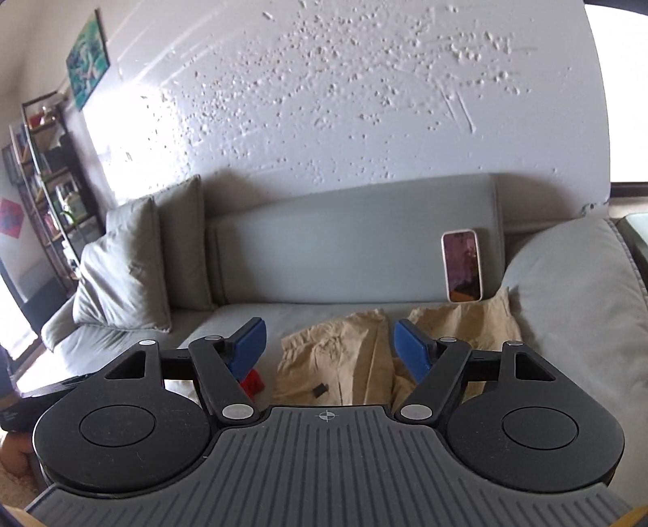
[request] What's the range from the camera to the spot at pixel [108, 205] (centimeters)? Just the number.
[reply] 134.5
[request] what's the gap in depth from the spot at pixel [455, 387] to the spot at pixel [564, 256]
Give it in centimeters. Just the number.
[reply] 42.3
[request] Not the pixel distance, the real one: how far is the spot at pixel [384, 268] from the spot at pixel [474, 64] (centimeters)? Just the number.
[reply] 50.8
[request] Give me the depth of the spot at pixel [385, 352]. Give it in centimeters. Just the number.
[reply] 53.5
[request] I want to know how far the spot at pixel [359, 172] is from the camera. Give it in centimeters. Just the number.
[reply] 71.5
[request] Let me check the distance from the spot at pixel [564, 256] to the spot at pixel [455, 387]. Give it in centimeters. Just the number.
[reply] 61.7
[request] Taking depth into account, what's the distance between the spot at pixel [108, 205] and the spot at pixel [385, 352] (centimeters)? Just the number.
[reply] 165.9
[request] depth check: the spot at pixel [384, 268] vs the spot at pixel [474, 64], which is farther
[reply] spot at pixel [384, 268]
